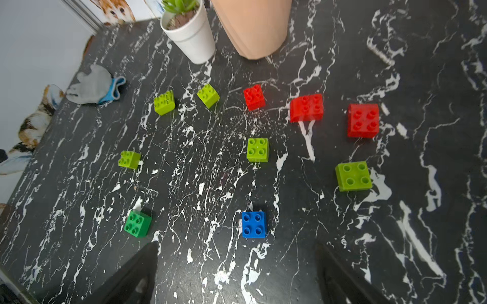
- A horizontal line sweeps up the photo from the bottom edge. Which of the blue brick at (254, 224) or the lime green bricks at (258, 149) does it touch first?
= the blue brick
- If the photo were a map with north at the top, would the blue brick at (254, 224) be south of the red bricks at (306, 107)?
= yes
